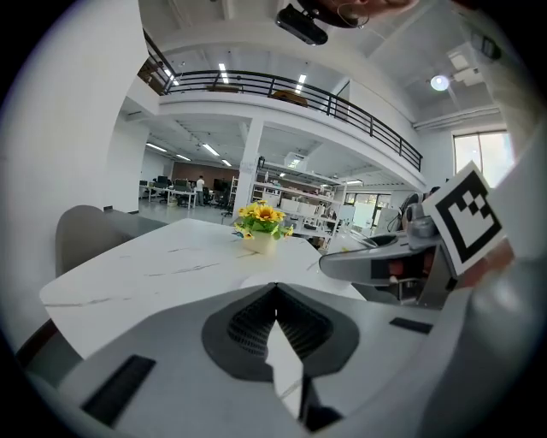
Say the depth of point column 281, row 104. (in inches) about 77.4 inches
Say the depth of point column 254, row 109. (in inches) about 79.4 inches
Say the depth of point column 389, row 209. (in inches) about 149.0 inches
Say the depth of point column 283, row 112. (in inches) about 81.2 inches
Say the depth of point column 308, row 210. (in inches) about 105.0 inches
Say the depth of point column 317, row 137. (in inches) about 90.4 inches
